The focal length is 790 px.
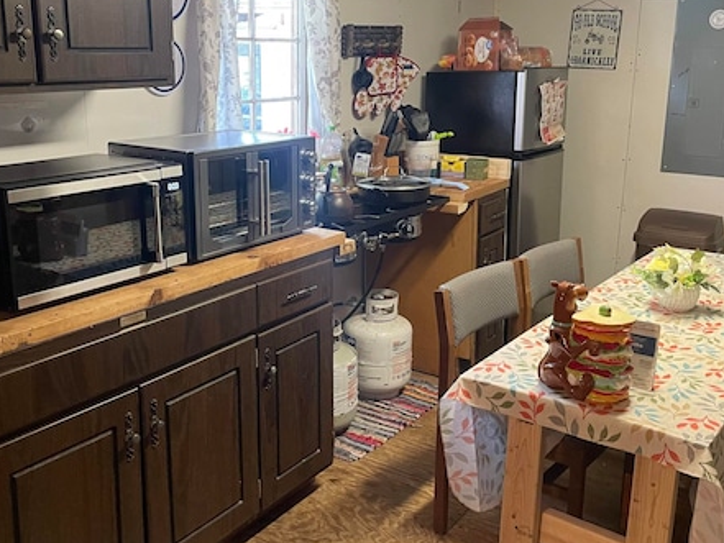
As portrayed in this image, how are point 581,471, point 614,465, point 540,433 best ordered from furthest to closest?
point 614,465, point 581,471, point 540,433

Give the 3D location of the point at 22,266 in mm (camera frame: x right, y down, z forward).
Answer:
(-801, -12, 1846)

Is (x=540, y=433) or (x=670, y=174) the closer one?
(x=540, y=433)

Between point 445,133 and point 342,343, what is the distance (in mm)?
1431

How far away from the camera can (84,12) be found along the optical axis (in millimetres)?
2110

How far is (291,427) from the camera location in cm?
267

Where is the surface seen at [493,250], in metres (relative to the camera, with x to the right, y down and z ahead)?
(0.66, -0.11, 4.00)

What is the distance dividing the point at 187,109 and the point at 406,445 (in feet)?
5.26

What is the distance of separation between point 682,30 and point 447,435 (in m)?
3.30

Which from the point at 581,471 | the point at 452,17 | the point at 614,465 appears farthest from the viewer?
the point at 452,17

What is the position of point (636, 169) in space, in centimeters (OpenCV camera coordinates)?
(163, -61, 471)

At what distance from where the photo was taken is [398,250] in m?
3.96

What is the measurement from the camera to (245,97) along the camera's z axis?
3.35 metres

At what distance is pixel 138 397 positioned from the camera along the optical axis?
81.9 inches

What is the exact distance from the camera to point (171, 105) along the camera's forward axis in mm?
2885

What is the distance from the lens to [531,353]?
212 centimetres

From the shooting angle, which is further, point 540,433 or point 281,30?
point 281,30

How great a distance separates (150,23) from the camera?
2313 mm

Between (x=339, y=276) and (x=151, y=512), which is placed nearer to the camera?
(x=151, y=512)

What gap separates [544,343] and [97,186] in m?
1.26

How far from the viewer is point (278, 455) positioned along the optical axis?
2628 millimetres

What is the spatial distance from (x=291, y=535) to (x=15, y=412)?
1.18m

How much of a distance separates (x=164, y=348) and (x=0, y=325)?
46 centimetres
